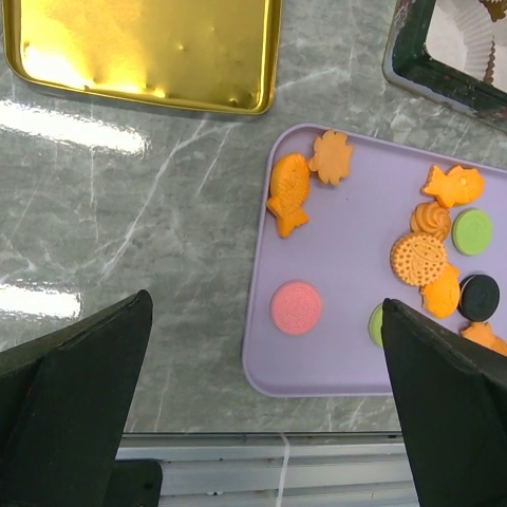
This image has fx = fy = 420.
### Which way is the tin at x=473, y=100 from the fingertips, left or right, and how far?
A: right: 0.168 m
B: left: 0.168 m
A: right: 0.168 m

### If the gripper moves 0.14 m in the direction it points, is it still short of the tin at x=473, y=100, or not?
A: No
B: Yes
B: Yes

